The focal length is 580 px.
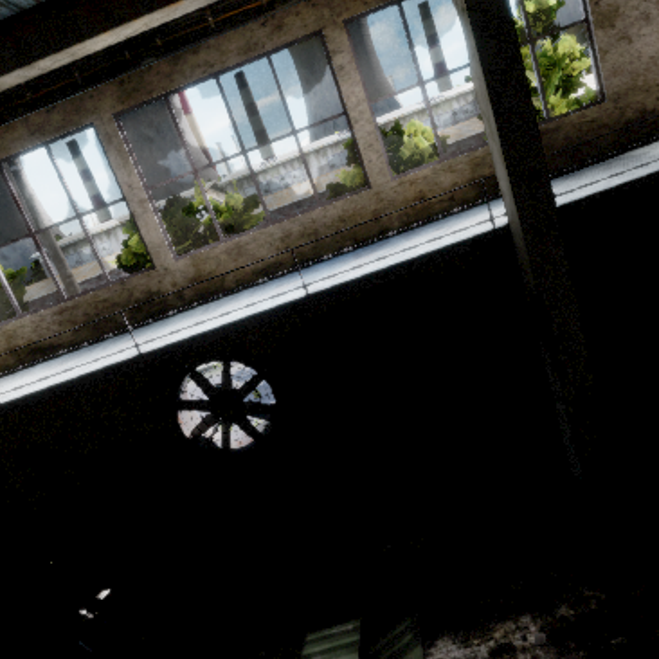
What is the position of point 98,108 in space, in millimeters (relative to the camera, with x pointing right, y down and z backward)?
(-3908, -3686, -9643)

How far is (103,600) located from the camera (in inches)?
380

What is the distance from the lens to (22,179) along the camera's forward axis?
46.6ft

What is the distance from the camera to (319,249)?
10369 millimetres

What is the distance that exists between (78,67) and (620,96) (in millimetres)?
8924

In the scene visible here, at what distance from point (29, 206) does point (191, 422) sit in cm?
741

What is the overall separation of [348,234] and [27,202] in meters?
9.01

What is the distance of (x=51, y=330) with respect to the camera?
10556mm

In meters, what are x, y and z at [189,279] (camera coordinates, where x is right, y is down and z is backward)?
(-2.57, -0.89, -10.42)

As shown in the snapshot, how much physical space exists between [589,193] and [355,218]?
3.82m

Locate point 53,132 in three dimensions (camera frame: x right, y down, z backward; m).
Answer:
(-4.72, -3.33, -9.71)

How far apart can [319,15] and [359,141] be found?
2.02m

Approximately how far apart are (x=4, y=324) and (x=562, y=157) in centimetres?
1044

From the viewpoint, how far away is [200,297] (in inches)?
414

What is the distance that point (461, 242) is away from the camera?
7923 mm

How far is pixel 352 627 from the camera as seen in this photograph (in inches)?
268

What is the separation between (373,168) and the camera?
10.1 m

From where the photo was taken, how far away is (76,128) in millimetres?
9769
